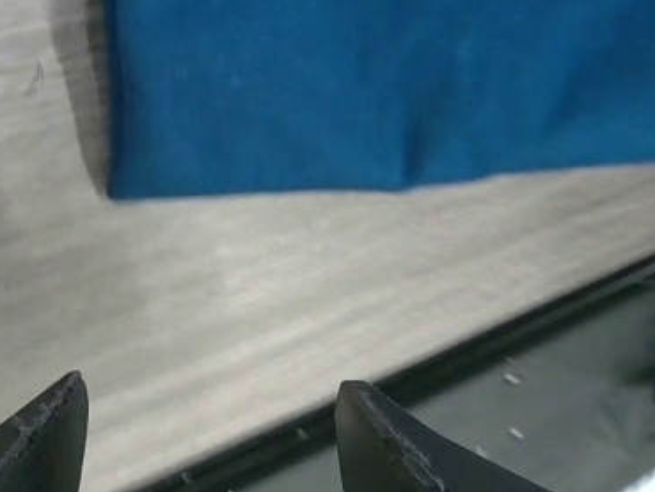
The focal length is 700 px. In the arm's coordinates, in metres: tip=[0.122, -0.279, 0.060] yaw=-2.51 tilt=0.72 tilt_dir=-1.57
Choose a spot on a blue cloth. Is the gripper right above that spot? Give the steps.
Blue cloth: at (315, 34)
Going straight down, the gripper lands at: (135, 331)
Gap right in the picture: about 0.050 m
Gap up in the picture: about 0.076 m
Picture right, in the arm's axes = (cos(yaw), sin(yaw)) = (cos(-2.51), sin(-2.51)) = (-0.807, -0.590)
Picture up, in the arm's axes = (-sin(yaw), cos(yaw)) = (0.590, -0.807)
Move = gap right * picture right + gap up * picture up = 0.050 * (-0.807, -0.590) + 0.076 * (0.590, -0.807) = (0.004, -0.091) m
Goal = tip + move = (0.122, -0.279) + (0.004, -0.091) = (0.126, -0.370) m
Distance to move = sqrt(0.004^2 + (-0.091)^2) = 0.091 m
Lined up (within 0.02 m)? 0.091 >= 0.02, so no
